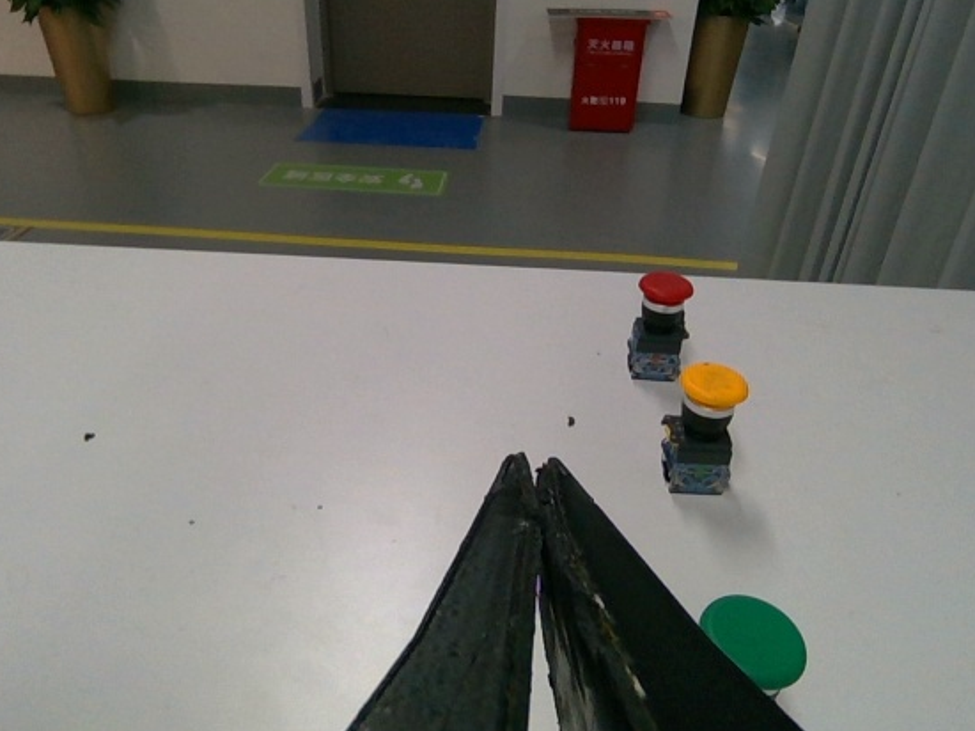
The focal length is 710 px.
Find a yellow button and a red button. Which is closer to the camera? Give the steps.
Yellow button: at (715, 385), depth ≈ 38.7 cm
Red button: at (663, 288), depth ≈ 48.8 cm
Compare the depths: 38.7 < 48.8
Closer: yellow button
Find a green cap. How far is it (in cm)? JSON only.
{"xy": [754, 634], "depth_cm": 25.3}
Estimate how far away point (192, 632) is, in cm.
33.8
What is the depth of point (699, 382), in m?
0.391
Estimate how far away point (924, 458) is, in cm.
45.3
